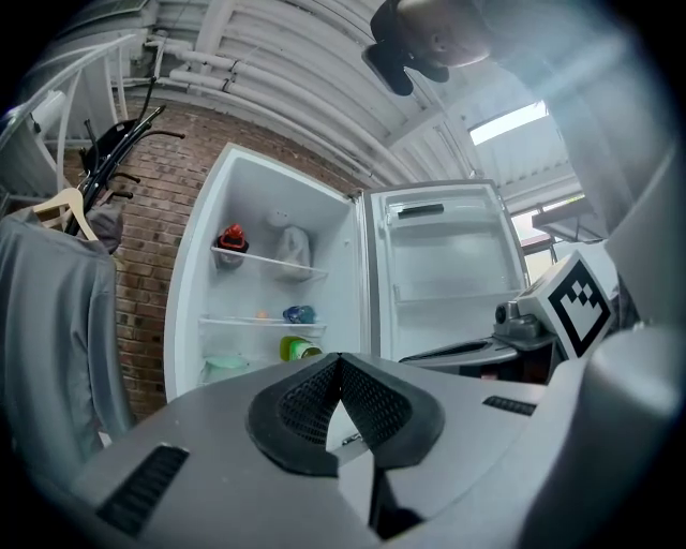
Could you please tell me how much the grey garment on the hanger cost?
I'm sorry, but I can't tell the garment's price from the photo.
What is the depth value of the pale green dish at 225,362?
45.0cm
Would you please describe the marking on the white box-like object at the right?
It has a black diamond-shaped border with a blocky black and white pattern inside, like a printed marker.
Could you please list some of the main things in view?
Open fridge, grey garment, wooden hanger, brick wall, gripper
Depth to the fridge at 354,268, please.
52.0cm
